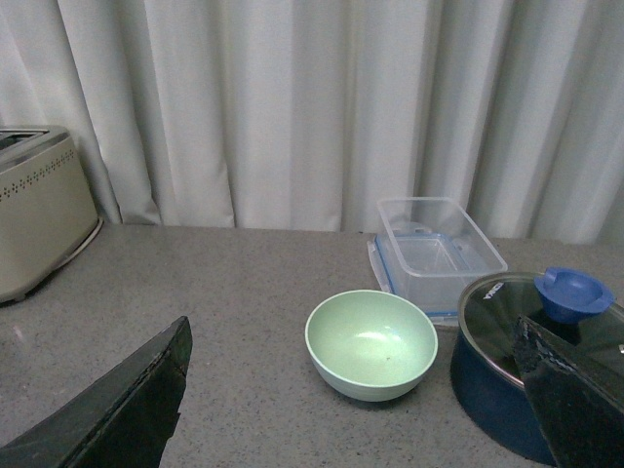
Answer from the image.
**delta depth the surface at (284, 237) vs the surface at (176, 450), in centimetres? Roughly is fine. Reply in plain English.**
It's 32 centimeters deeper.

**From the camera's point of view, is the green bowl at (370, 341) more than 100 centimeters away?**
no

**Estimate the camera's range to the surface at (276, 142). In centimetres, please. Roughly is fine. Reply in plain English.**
Close to 60 centimeters.

